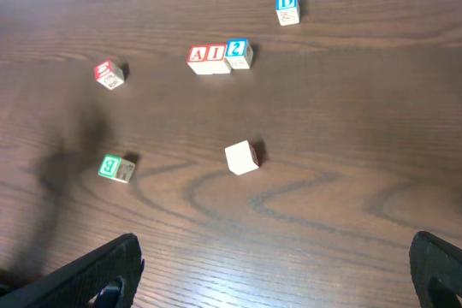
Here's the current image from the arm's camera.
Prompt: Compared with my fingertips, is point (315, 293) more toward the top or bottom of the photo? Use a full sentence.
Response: Point (315, 293) is nearer the bottom of the photo than the fingertips.

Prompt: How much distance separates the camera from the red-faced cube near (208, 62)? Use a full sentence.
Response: The range from the camera to the red-faced cube near (208, 62) is 405 mm.

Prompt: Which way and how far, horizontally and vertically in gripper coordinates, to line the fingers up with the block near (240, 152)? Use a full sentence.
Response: To center the block near (240, 152) on the tool axis, the gripper moves 39 mm to the left and 70 mm down.

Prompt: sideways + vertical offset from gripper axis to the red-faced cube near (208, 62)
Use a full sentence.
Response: The end effector points straight at the red-faced cube near (208, 62) after shifting 94 mm to the left and 22 mm up.

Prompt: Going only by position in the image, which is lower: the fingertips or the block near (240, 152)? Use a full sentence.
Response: In the image, the fingertips appear lower than the block near (240, 152).

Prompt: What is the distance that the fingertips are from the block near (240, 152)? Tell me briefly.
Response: Distance from the fingertips to the block near (240, 152): 250 mm.

